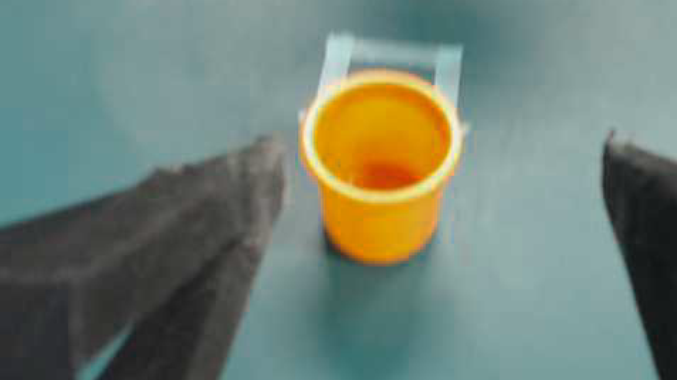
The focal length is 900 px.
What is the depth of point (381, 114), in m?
0.355
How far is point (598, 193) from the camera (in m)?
0.396
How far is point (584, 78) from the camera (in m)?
0.436
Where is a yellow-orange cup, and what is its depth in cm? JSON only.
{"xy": [379, 133], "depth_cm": 36.3}
